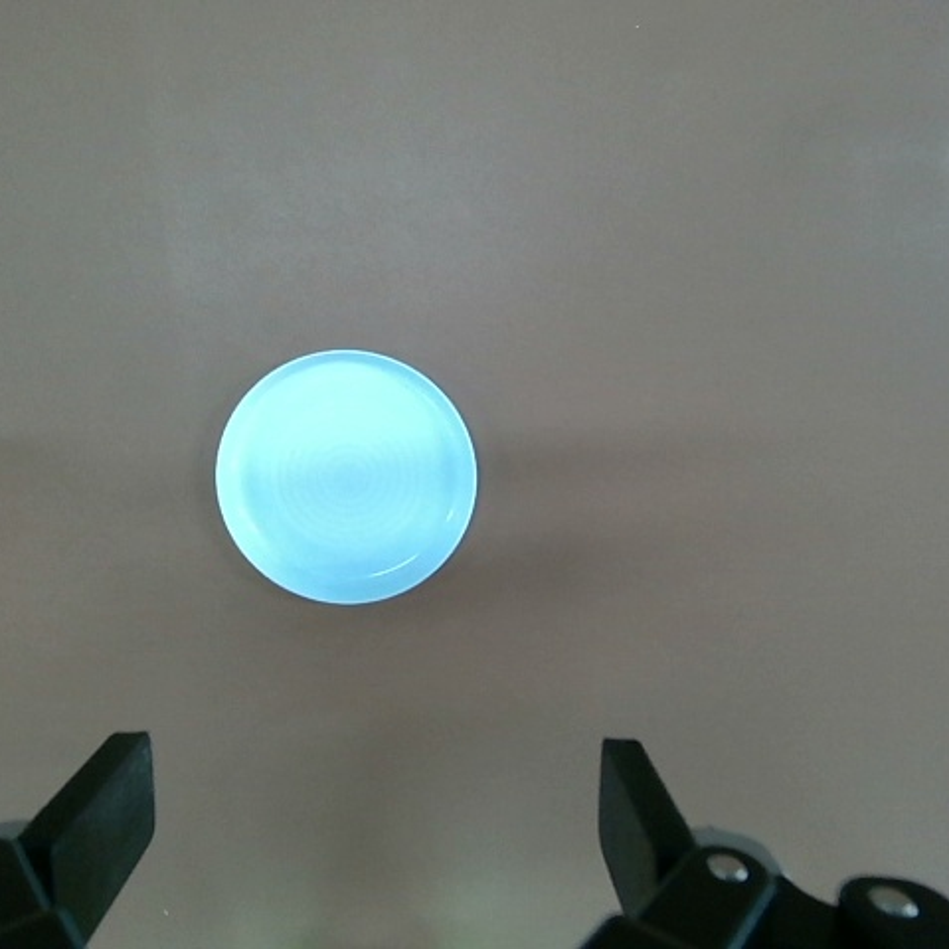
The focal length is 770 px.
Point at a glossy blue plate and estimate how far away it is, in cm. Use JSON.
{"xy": [346, 477], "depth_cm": 55.7}
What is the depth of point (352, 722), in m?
0.600
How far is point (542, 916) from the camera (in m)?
0.645
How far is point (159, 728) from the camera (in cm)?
59.3
